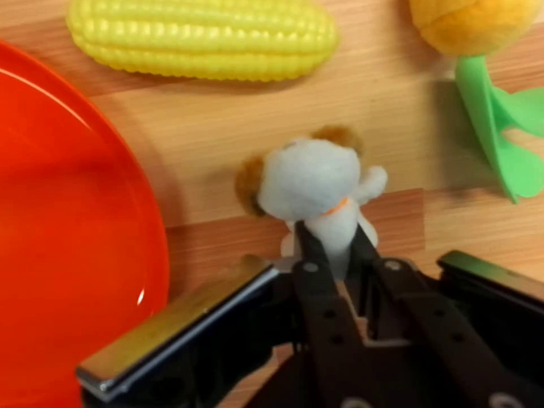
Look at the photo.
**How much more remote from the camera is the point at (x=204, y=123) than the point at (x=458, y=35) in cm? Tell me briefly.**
Looks like 3.1 centimeters.

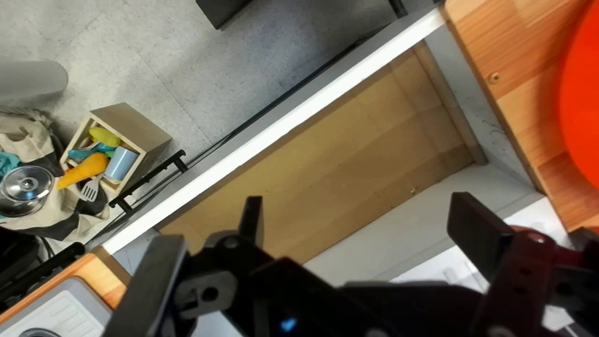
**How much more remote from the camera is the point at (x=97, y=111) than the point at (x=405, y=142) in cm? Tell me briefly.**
Looks like 37.0 centimeters.

